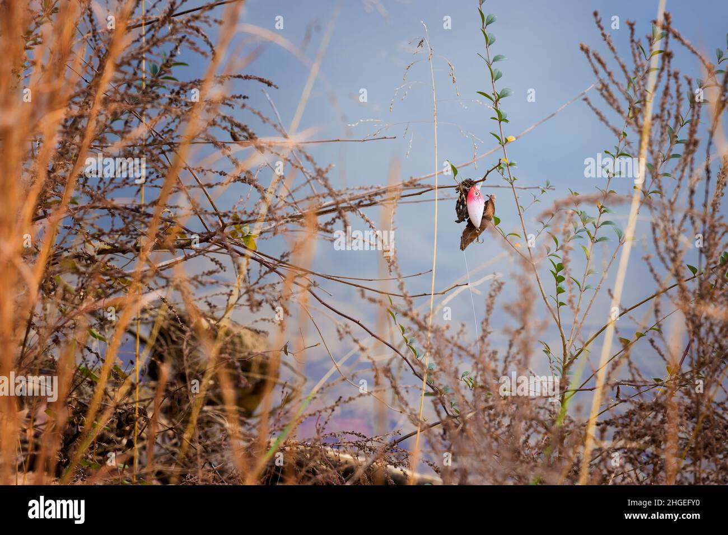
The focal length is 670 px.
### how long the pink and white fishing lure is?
6.0 cm.

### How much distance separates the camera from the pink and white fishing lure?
93.9 cm.

